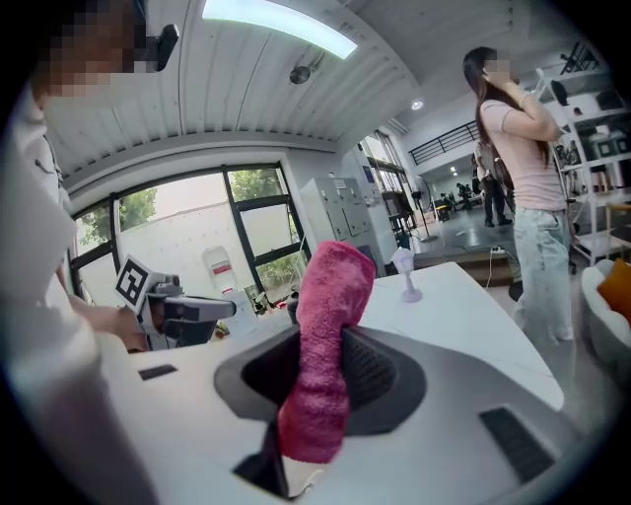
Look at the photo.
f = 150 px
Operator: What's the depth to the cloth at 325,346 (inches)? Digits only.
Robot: 3.4
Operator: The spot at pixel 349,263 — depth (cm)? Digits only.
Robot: 11.0
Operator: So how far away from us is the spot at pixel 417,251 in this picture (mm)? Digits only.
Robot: 2607
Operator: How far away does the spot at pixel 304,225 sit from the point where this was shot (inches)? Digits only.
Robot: 92.0
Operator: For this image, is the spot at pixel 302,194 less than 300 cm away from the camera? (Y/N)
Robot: Y
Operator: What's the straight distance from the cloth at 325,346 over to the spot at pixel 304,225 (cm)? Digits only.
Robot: 231.4
